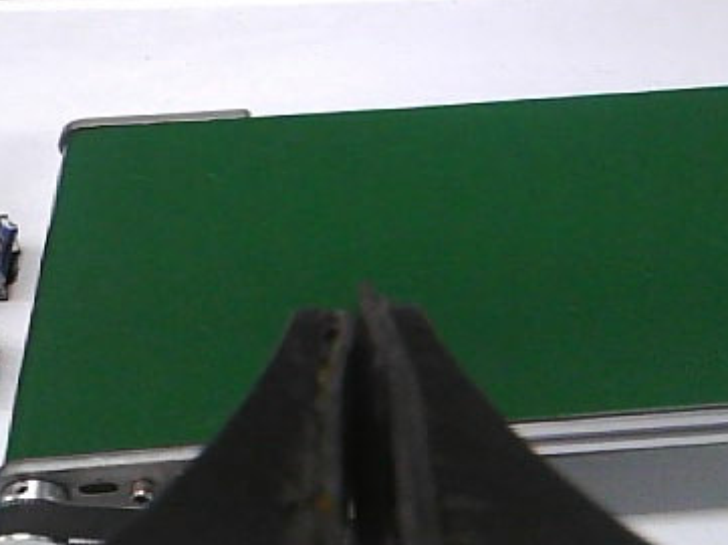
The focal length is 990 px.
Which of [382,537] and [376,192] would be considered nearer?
[382,537]

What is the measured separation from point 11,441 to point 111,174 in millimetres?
116

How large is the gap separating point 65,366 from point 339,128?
14.6 cm

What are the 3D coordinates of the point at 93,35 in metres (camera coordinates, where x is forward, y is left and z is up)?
(0.552, 0.155, 0.135)

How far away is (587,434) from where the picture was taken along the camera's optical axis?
33.1cm

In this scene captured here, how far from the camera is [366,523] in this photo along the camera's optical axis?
0.367 ft

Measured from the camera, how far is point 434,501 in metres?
0.077

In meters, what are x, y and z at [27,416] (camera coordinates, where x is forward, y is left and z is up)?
(0.326, 0.108, -0.046)

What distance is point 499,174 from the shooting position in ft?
1.284

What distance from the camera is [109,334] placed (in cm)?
34.6

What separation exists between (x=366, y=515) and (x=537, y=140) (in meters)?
0.310

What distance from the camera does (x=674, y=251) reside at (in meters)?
0.368

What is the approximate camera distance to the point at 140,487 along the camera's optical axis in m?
0.322

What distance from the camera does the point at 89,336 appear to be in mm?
346

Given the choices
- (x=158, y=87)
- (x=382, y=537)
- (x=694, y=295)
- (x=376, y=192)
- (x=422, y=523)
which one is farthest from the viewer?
(x=158, y=87)

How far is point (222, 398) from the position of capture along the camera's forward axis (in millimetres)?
331

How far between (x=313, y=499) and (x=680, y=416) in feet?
0.904

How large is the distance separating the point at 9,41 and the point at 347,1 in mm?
196

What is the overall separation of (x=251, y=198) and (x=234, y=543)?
31.9 cm

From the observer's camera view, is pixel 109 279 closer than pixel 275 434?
No

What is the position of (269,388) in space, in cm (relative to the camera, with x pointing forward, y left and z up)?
(9.7, 0.9, -1.1)

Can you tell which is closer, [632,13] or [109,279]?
[109,279]

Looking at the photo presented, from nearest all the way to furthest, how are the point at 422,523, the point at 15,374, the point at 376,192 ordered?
the point at 422,523 < the point at 376,192 < the point at 15,374
